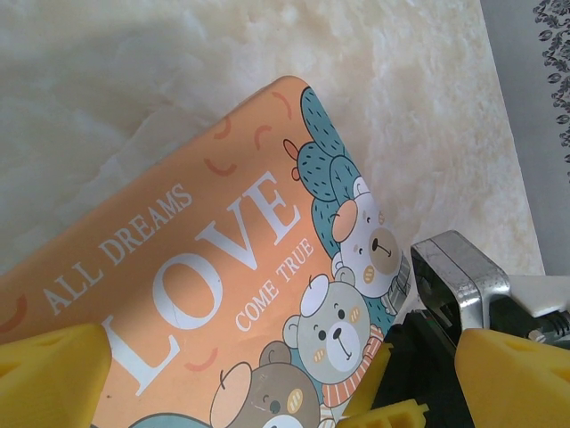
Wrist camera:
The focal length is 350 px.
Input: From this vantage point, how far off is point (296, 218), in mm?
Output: Approx. 139 mm.
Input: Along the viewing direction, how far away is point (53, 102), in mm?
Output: Approx. 156 mm.
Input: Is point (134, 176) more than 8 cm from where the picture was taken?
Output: Yes.
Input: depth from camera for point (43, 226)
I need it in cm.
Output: Approx. 15.1 cm.
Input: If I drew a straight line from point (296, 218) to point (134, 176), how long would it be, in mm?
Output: Approx. 90 mm.
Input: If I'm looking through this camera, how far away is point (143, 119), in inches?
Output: Approx. 7.1 in.
